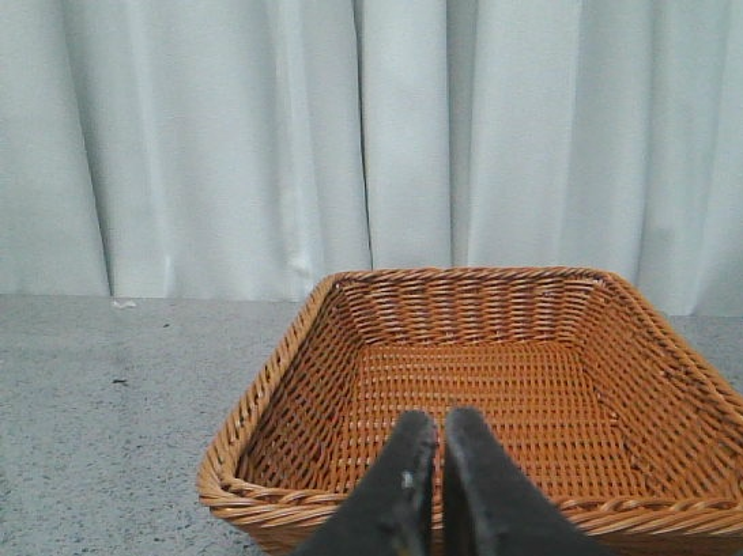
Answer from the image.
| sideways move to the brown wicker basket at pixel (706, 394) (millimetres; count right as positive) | +140 |
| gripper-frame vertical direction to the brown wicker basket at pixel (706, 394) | down |
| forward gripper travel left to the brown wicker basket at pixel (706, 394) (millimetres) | 203 |
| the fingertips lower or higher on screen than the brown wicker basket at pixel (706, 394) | lower |
